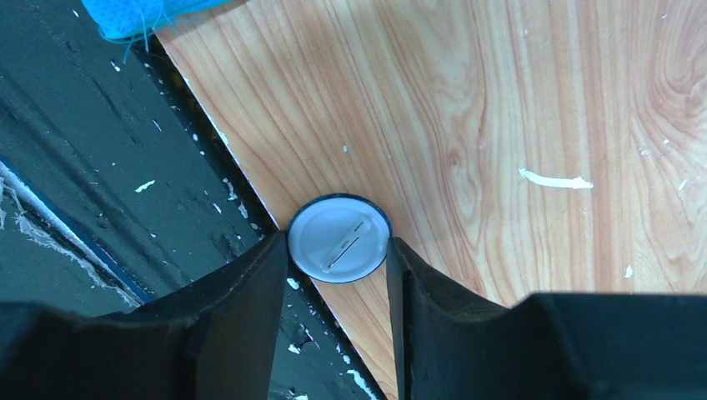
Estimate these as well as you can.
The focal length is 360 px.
Checking: how far is point (x=672, y=116) from my camera right now? Use a full sentence. The camera is separated from point (x=672, y=116) by 0.133 m.
How far is point (x=626, y=106) to point (x=500, y=190)? Use a full sentence. Between point (x=626, y=106) and point (x=500, y=190), the distance is 0.053 m.
Please determine how far apart point (x=672, y=116) and point (x=147, y=55) are. Use a full sentence. Point (x=672, y=116) and point (x=147, y=55) are 0.187 m apart.
So how far away from us is point (x=581, y=102) in this picture? Use a full sentence. Judging by eye, point (x=581, y=102) is 0.128 m from the camera.
Work out whether point (x=500, y=190) or point (x=388, y=22) is the more distant one. Use a full sentence. Of point (x=500, y=190) and point (x=388, y=22), the camera is farther from point (x=500, y=190).
Estimate how far from the lens point (x=147, y=55) is. Use a full sentence. The distance between the camera and point (x=147, y=55) comes out to 0.112 m.
Under 0.066 m from the camera, point (x=234, y=81)? (yes/no) no
